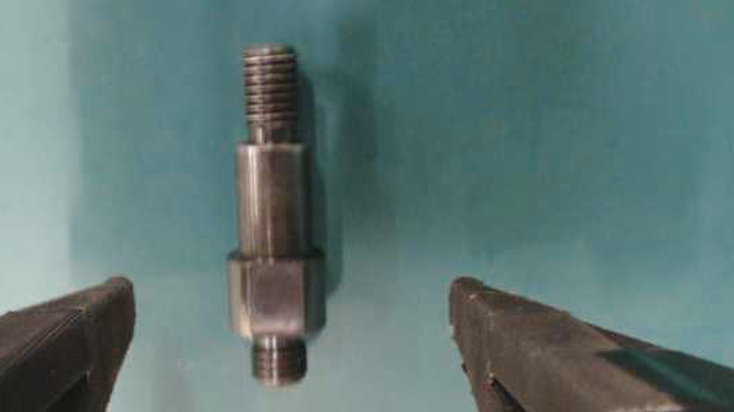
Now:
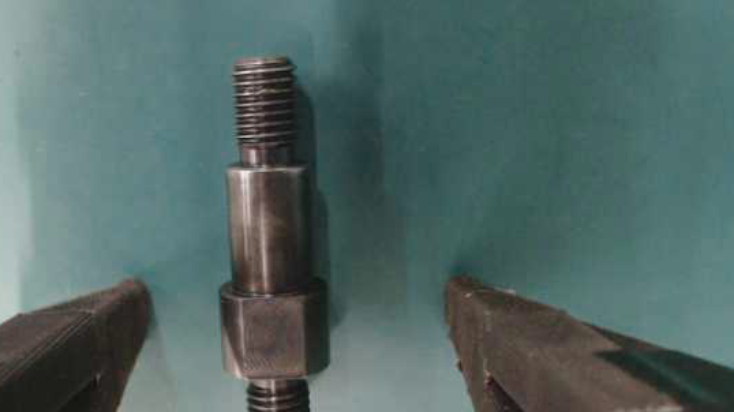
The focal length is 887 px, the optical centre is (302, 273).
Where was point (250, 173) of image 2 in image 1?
[256, 150]
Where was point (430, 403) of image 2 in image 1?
[417, 364]
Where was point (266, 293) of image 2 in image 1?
[270, 258]
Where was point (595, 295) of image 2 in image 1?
[568, 267]
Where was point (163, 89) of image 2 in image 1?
[179, 74]
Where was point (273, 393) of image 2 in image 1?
[274, 350]
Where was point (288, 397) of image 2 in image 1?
[288, 354]
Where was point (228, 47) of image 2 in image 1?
[238, 36]
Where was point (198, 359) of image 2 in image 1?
[207, 321]
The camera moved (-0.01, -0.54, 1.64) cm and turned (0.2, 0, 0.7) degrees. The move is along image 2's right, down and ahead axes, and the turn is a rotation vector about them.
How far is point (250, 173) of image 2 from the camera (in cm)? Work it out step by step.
Same point in image 1: (256, 150)
Lens distortion: small
With the camera's turn undone = (256, 150) rotated by (-0.2, 0, -0.7) degrees = (255, 154)
Disparity in y = 154 - 173 = -19 px
Pixels from centre = 154 - 273 = -119 px
Depth = (focal length * move down - pixels from centre * move ahead) / disparity = (887 * (-0.54) - (-119) * 1.64) / (-19) = (-478.98 - (-195.16)) / (-19) = -283.82 / (-19) = 14.9 cm
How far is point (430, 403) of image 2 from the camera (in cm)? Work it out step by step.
Same point in image 1: (417, 364)
Lens distortion: small
With the camera's turn undone = (417, 364) rotated by (-0.2, 0, -0.7) degrees = (418, 366)
Disparity in y = 366 - 403 = -37 px
Pixels from centre = 366 - 273 = 93 px
Depth = (focal length * move down - pixels from centre * move ahead) / disparity = (887 * (-0.54) - 93 * 1.64) / (-37) = (-478.98 - 152.52) / (-37) = -631.5 / (-37) = 17.1 cm
